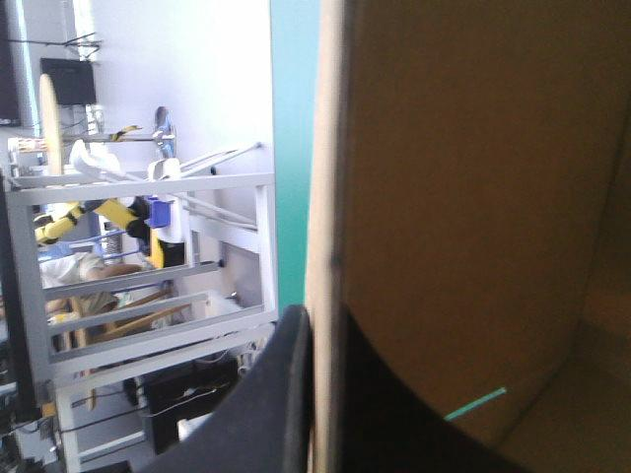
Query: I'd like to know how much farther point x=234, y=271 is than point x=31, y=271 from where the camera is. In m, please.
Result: 1.36 m behind.
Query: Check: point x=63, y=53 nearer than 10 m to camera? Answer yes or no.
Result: Yes
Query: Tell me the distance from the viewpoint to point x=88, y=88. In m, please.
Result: About 4.96 m from the camera.
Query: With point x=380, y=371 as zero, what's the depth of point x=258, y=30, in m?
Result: It's 2.53 m deeper.
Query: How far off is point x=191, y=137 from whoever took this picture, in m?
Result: About 3.50 m from the camera.
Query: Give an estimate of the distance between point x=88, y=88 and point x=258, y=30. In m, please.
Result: It's about 3.08 m.
